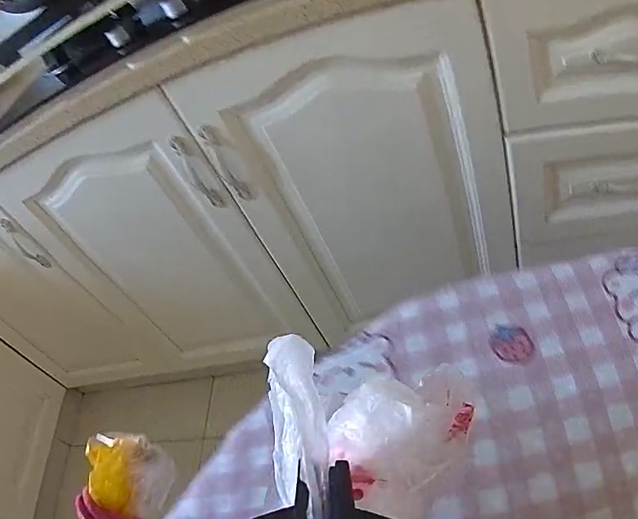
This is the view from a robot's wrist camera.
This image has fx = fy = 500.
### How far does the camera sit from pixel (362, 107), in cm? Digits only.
63.1

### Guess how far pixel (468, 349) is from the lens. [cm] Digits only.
26.3

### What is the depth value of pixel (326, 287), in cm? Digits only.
91.5

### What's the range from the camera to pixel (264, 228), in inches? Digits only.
31.9

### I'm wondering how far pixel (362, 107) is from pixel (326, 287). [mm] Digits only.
379

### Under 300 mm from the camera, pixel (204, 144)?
No

